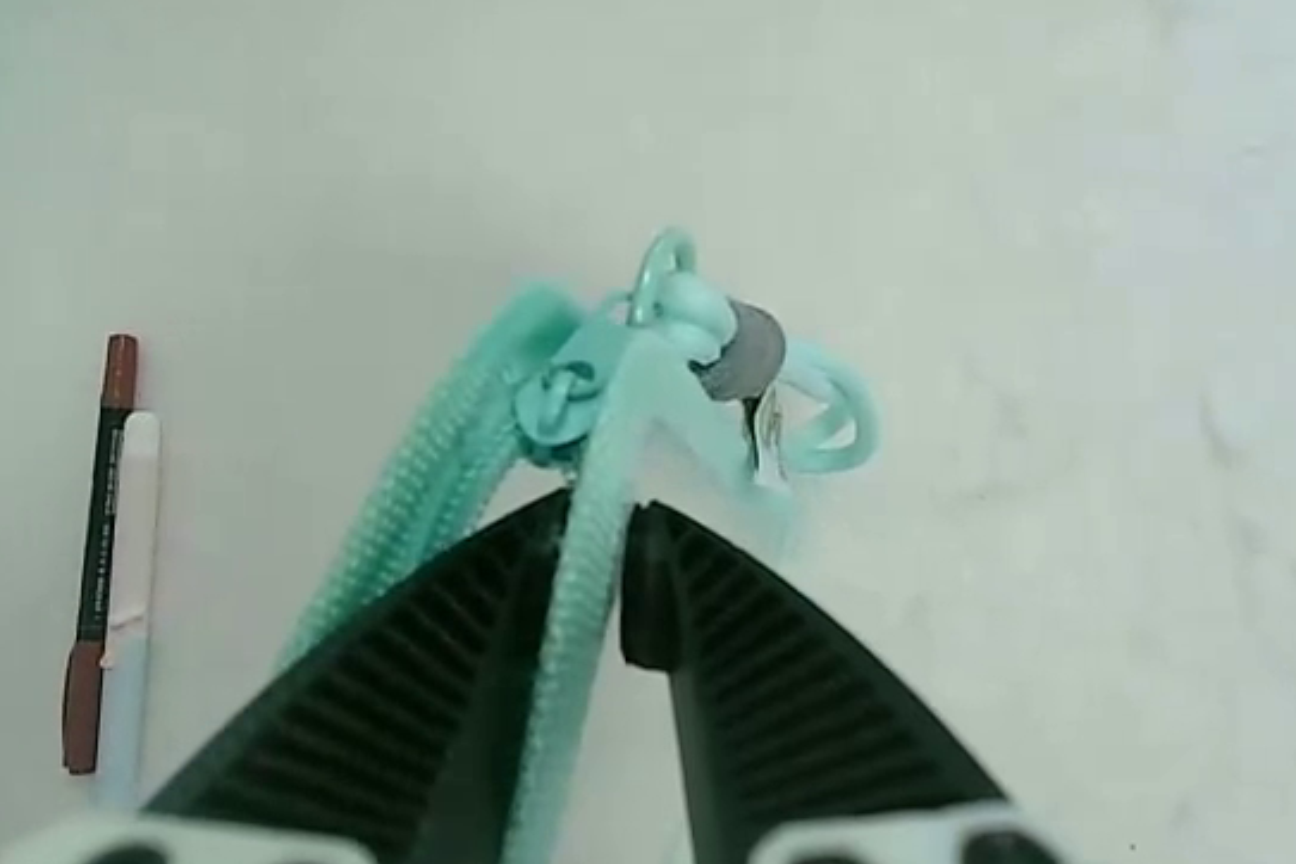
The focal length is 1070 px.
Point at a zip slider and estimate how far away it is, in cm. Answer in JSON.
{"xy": [559, 404], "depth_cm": 14.2}
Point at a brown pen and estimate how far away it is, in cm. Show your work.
Position in the image: (118, 392)
Endpoints: (75, 772), (121, 335)
Apparent size = √((121 − 75)² + (772 − 335)²) = 439 px
Actual size ≈ 12.7 cm
Depth = focal length × actual size / apparent size = 1070 × 12.7 / 439 = 31.0 cm
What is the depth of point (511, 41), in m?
0.307
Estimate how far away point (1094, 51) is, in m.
0.275
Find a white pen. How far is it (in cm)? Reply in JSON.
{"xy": [134, 547], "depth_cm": 31.8}
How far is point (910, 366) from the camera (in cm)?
27.8
